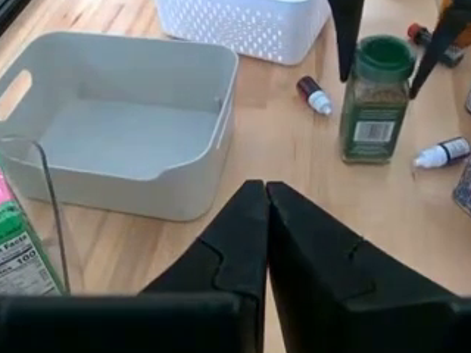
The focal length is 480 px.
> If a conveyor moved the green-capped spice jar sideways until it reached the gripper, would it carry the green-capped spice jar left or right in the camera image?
Left.
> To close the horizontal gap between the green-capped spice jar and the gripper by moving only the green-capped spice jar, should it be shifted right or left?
Left.
